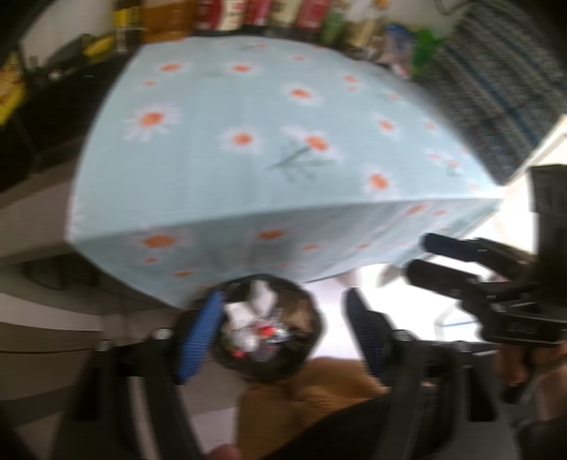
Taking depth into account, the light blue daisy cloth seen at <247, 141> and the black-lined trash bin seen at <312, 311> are 15.9 inches apart.
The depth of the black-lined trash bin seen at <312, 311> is 18.8 inches.
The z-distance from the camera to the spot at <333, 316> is 40.8 inches.
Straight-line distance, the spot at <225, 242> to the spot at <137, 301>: 35.2 inches.
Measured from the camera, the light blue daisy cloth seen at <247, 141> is 7.3 inches away.
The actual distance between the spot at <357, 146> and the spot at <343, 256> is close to 9.2 inches.
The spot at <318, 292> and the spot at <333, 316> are 5.9 inches apart.
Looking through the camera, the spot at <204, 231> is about 6.6 inches away.
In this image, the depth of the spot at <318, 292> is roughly 41.9 inches.
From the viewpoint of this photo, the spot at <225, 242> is 8.1 inches away.
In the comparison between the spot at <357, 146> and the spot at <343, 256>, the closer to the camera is the spot at <357, 146>.
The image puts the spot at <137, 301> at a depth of 31.3 inches.
